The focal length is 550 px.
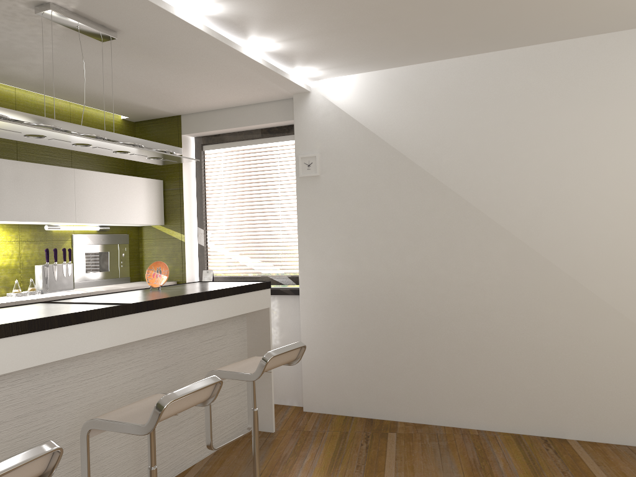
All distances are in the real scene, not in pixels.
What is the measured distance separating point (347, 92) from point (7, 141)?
8.70 feet

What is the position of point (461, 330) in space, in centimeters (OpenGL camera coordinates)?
(107, -68, -409)

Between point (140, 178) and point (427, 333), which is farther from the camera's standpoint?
point (140, 178)

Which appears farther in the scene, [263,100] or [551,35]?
[263,100]

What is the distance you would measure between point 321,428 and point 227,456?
81 cm

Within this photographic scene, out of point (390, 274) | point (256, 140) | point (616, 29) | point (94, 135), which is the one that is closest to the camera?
point (94, 135)

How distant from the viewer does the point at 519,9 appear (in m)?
3.26

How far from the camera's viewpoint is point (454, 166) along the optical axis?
162 inches

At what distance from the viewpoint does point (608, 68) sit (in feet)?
12.1

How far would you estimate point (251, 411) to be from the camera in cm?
309

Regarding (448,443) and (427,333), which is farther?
(427,333)

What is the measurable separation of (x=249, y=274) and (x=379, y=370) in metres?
10.1

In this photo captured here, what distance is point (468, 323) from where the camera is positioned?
160 inches

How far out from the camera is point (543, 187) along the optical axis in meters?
3.85

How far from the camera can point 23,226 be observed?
430 cm

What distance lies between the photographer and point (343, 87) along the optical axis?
4.46 meters

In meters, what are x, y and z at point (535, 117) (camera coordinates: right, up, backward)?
(1.53, 0.85, -3.87)

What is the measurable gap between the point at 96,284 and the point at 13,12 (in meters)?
2.64

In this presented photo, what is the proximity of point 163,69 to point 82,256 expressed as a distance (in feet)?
6.23

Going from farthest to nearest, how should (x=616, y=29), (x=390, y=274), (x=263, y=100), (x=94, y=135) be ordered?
(x=263, y=100), (x=390, y=274), (x=616, y=29), (x=94, y=135)

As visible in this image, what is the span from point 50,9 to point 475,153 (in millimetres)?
2852

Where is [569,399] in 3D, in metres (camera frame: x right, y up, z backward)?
(1.73, -1.11, -3.80)

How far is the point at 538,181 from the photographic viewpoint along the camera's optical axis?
3.87m
